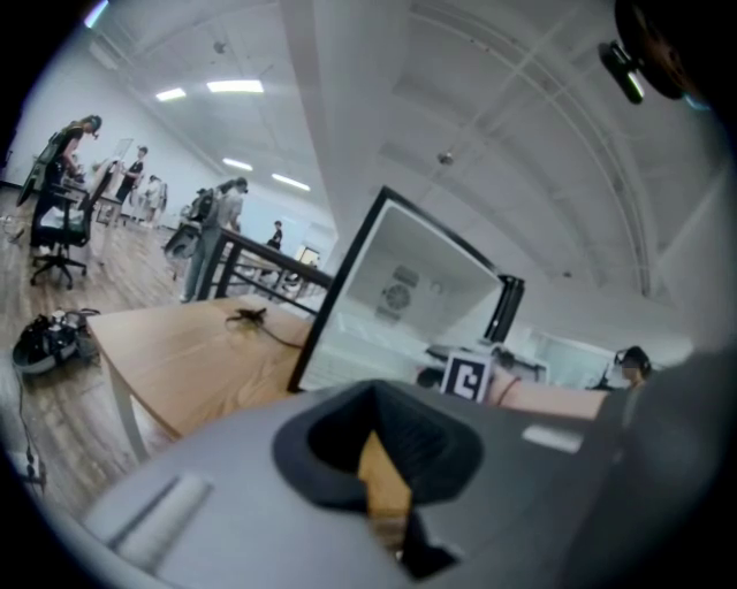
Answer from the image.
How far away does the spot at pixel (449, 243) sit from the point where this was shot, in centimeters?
The camera is 34.0cm from the spot at pixel (449, 243).

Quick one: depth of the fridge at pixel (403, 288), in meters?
Estimated at 0.539m.

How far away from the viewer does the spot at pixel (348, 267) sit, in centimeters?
29.8cm or so.

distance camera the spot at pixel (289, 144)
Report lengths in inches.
The camera is 96.7in from the spot at pixel (289, 144).

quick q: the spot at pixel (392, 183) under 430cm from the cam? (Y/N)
Y

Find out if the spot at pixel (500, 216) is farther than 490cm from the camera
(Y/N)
N

